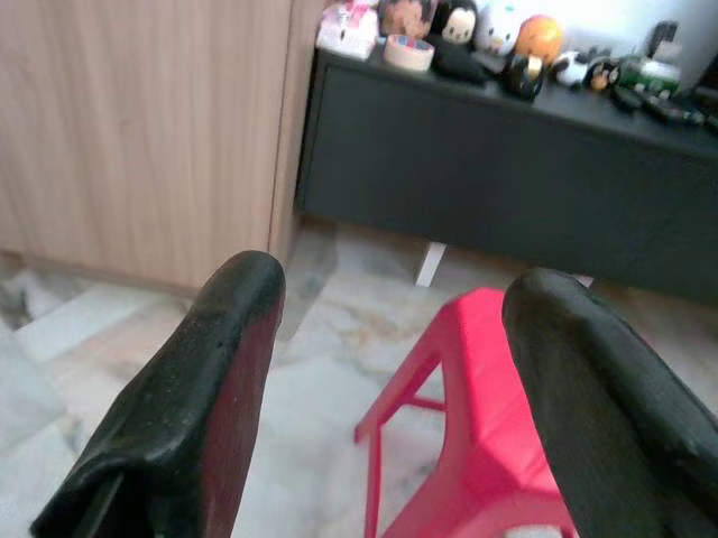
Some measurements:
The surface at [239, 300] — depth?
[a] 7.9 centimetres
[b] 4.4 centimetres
a
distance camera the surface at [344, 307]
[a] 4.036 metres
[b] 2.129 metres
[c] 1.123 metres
c
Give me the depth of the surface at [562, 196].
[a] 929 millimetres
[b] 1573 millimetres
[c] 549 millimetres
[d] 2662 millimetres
a
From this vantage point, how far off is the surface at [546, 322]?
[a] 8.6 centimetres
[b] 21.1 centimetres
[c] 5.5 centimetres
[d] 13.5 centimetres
a
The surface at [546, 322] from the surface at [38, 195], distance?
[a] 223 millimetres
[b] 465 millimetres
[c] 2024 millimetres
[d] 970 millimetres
d
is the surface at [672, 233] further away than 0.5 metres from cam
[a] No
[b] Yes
b
